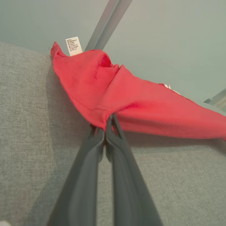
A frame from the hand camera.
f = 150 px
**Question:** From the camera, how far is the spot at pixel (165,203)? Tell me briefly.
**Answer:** The depth of the spot at pixel (165,203) is 16.5 cm.

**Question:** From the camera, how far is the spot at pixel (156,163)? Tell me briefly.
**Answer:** The depth of the spot at pixel (156,163) is 19.4 cm.

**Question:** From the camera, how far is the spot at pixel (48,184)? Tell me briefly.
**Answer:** The depth of the spot at pixel (48,184) is 11.5 cm.

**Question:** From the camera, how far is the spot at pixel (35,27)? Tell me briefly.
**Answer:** The depth of the spot at pixel (35,27) is 43.3 cm.

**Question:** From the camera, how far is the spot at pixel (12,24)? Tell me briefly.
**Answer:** The depth of the spot at pixel (12,24) is 40.4 cm.

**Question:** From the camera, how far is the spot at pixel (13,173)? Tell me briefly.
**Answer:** The depth of the spot at pixel (13,173) is 10.7 cm.

